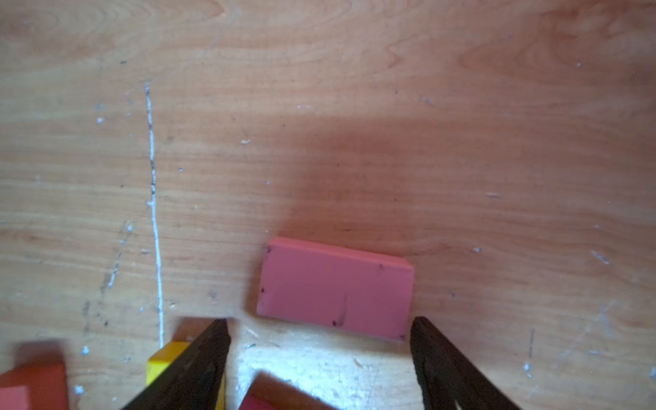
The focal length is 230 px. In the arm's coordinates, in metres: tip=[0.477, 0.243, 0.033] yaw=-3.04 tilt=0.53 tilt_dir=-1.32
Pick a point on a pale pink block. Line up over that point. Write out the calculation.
Pale pink block: at (326, 285)
Spot straight below the gripper: (323, 332)
Gap right in the picture ≈ 0.001 m
Gap up in the picture ≈ 0.018 m
Picture right, in the arm's axes = (cos(yaw), sin(yaw)) = (cos(-3.04), sin(-3.04)) = (-0.995, -0.101)
Picture up, in the arm's axes = (-sin(yaw), cos(yaw)) = (0.101, -0.995)
Move = gap right × picture right + gap up × picture up = 0.001 × (-0.995, -0.101) + 0.018 × (0.101, -0.995) = (0.001, -0.018) m
Target = tip + move = (0.477, 0.243) + (0.001, -0.018) = (0.478, 0.225) m
Length of the move = √(0.001² + (-0.018)²) = 0.018 m
Already lined up (within 0.02 m)? 0.018 < 0.02, so yes
